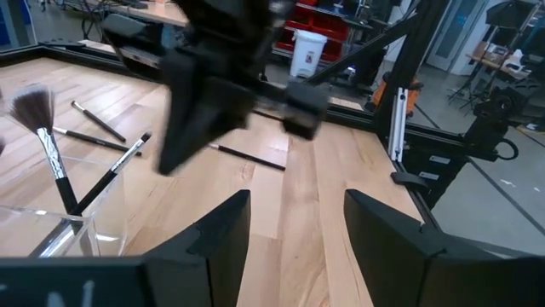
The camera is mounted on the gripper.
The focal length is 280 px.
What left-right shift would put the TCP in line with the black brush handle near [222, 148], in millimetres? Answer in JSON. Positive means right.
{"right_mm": -89}
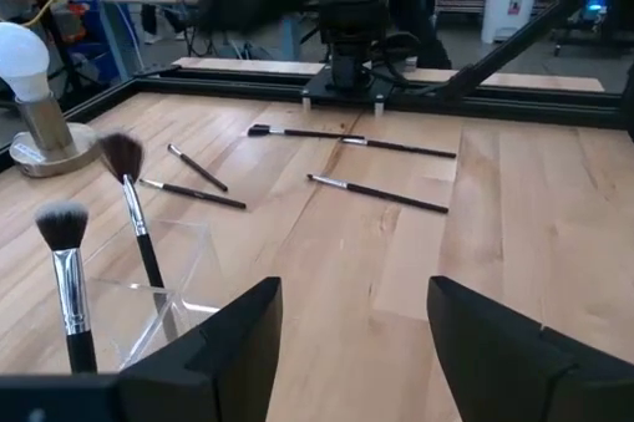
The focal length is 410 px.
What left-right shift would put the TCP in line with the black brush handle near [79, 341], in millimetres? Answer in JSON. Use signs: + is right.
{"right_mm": -141}
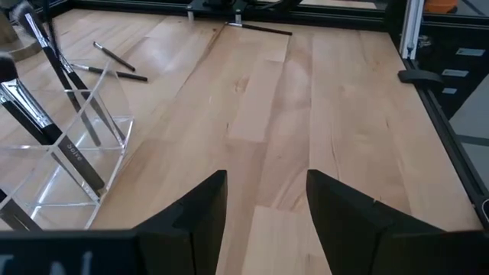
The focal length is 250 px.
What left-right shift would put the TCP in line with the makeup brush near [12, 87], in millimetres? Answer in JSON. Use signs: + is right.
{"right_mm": -203}
